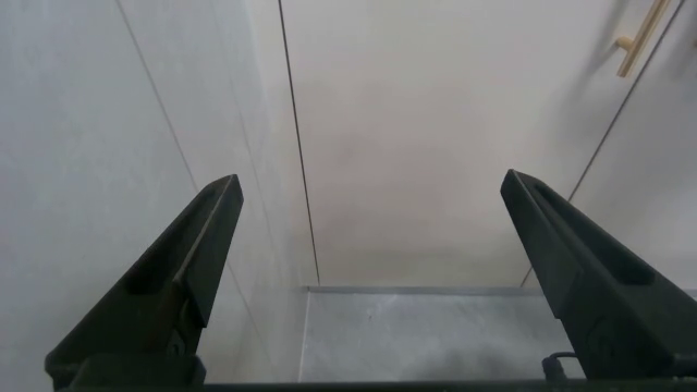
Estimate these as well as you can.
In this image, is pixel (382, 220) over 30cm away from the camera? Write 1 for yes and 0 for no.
1
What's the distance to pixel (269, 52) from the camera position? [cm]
44.0cm.
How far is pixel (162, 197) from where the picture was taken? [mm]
227mm.
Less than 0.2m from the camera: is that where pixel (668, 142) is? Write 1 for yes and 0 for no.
0
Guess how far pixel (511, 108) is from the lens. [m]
0.485m.
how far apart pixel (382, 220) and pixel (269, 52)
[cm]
34.7cm.
